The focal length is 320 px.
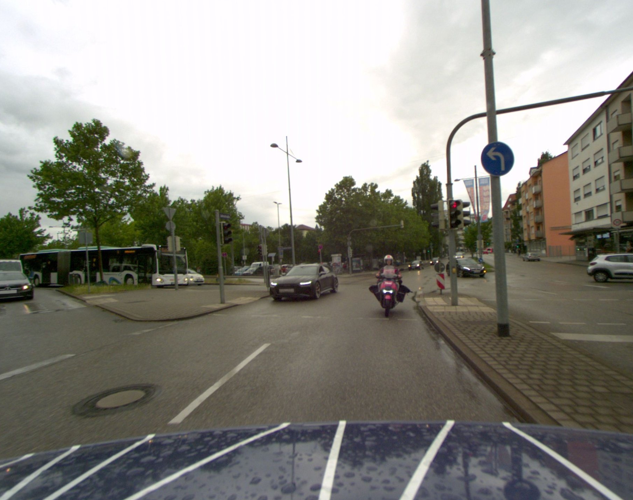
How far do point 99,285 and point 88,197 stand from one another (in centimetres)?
524

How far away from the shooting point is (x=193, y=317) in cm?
989

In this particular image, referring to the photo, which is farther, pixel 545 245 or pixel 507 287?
pixel 545 245

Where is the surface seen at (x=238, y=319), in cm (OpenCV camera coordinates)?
(-226, 210, 972)

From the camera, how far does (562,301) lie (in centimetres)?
1024

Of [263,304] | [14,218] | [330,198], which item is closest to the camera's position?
[263,304]

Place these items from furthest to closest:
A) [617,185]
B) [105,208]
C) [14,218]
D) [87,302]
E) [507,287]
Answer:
[14,218]
[617,185]
[105,208]
[507,287]
[87,302]

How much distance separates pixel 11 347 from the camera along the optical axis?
739cm

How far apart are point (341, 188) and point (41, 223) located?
42254 millimetres

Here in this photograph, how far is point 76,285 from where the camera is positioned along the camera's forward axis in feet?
73.8

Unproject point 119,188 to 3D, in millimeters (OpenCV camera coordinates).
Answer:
(-10920, -3412, 19186)

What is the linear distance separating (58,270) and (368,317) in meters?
27.7

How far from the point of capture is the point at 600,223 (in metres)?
33.4

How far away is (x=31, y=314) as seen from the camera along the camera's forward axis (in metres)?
12.3

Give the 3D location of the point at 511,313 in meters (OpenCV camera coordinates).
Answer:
(5.52, 1.79, 8.44)

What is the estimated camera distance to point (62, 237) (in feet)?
239

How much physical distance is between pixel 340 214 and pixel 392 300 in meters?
39.8

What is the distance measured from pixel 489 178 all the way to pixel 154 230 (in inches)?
1191

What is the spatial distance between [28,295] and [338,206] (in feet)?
103

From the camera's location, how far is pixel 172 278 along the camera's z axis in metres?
22.1

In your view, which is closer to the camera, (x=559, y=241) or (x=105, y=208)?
(x=105, y=208)

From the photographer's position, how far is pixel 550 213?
5569cm

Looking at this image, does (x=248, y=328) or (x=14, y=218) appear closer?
(x=248, y=328)
